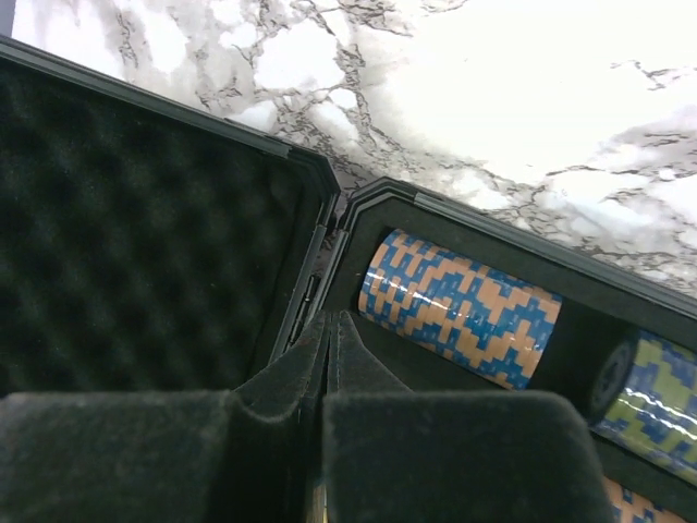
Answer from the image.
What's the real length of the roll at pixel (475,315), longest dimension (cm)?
Somewhere around 6.6 cm.
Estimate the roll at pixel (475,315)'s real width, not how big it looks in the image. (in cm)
About 3.7 cm.
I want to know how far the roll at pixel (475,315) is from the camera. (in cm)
14.7 cm or so.
